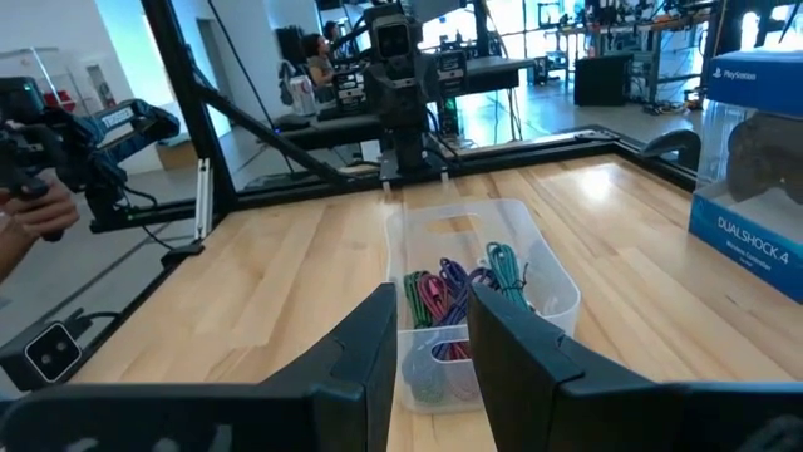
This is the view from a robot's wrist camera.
How far does the hand have to reach forward to get level with the blue box at pixel (753, 188) (cm)? Answer in JSON. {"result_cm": 26.4}
How far does the blue box at pixel (753, 188) sit to either side of the jaws (cm)? Answer in JSON. Positive means right. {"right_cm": 31.4}
